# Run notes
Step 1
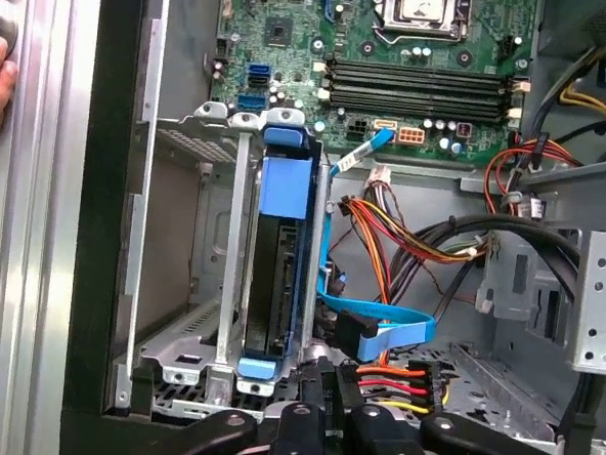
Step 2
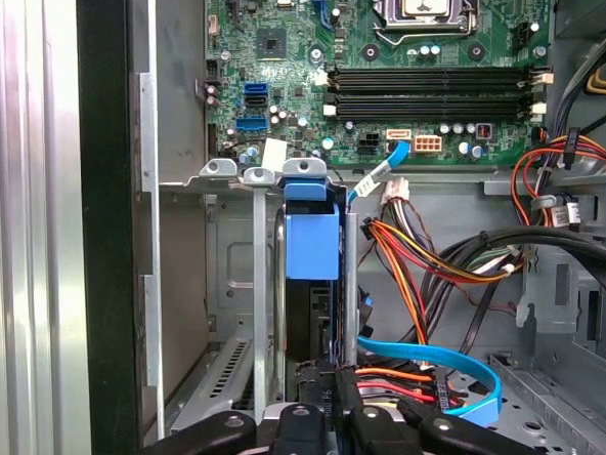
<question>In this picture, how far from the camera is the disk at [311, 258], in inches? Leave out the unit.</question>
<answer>6.5</answer>
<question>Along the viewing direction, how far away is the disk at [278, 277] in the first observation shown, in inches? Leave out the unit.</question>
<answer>7.5</answer>
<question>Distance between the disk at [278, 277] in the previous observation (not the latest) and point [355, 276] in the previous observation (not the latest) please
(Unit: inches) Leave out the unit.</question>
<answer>6.2</answer>
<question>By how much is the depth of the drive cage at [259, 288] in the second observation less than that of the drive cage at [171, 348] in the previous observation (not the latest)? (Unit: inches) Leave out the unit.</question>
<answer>1.4</answer>
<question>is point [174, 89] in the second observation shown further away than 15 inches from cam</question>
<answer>nope</answer>
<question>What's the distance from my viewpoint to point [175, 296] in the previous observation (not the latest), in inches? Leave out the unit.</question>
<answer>11.7</answer>
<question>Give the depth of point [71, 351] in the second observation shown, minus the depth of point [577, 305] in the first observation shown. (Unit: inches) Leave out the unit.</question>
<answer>6.2</answer>
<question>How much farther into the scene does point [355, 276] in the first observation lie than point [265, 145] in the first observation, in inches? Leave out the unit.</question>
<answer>5.8</answer>
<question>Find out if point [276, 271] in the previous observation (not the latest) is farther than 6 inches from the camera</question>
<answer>yep</answer>
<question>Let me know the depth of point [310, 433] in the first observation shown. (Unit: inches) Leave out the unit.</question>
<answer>3.9</answer>
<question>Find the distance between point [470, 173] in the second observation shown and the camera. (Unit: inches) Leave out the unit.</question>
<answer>12.1</answer>
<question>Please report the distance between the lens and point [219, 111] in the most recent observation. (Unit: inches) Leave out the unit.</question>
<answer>11.9</answer>
